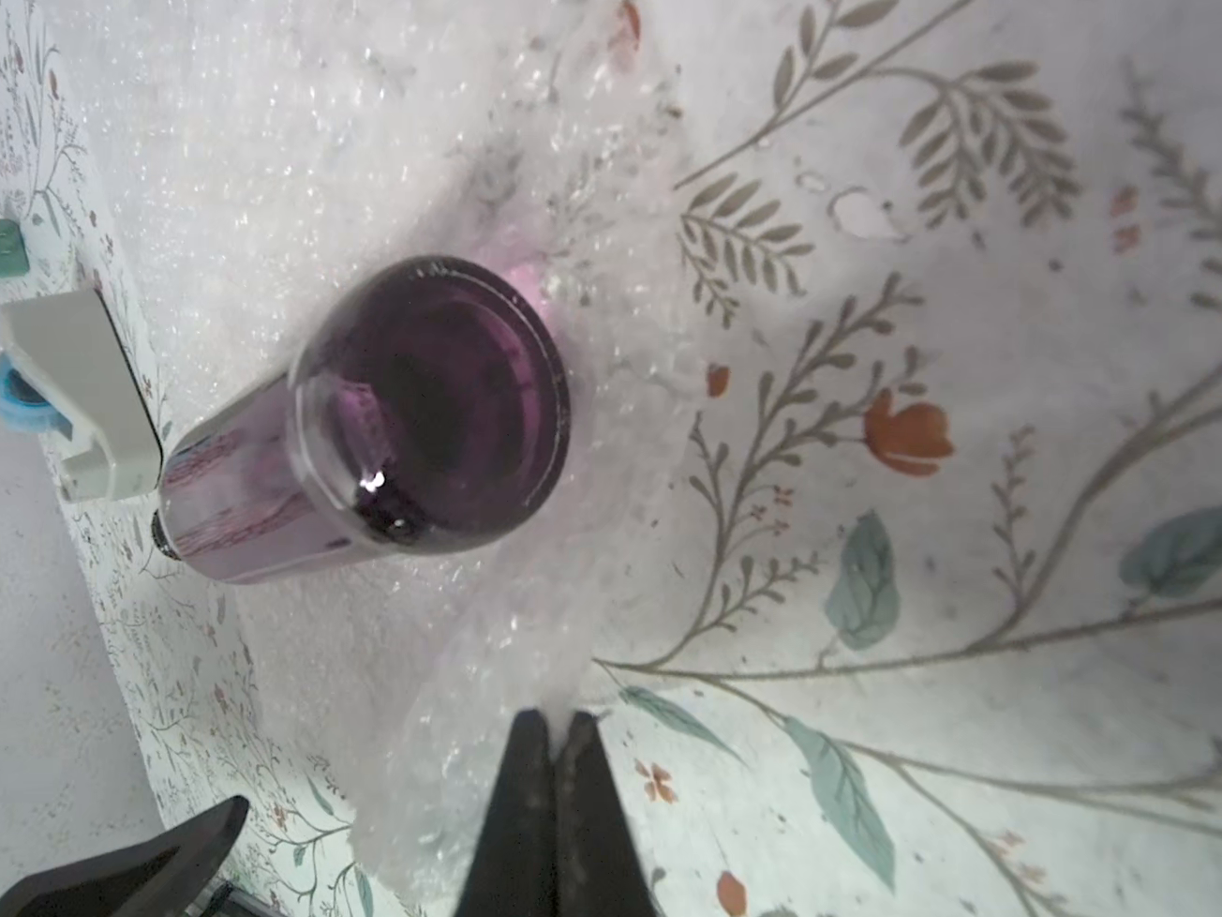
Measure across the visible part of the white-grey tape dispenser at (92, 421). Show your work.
True span ≈ 11.9 cm
Opposite edges: (41, 296), (124, 498)
Apparent span = √((124 − 41)² + (498 − 296)²) = 218 px
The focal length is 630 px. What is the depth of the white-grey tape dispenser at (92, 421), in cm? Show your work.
Depth = focal length × true span / apparent span = 630 × 11.9 / 218 = 34.4 cm
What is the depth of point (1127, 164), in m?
0.075
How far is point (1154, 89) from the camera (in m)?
0.072
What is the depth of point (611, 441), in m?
0.137
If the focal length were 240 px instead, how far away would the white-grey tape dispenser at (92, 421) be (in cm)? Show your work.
Depth = focal length × true span / apparent span = 240 × 11.9 / 218 = 13.1 cm
